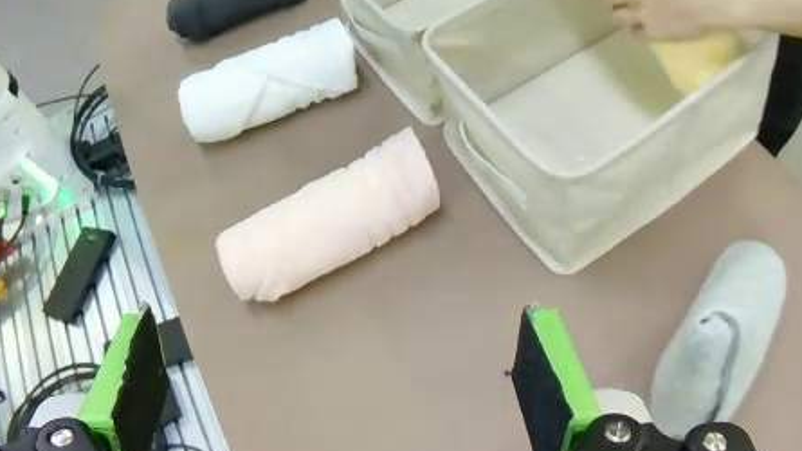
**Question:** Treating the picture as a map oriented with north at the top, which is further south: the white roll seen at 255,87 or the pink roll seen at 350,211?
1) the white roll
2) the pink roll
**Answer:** 2

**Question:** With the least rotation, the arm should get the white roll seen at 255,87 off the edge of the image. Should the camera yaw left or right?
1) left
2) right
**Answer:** 2

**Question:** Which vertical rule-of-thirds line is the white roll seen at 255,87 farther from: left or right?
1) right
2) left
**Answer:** 1

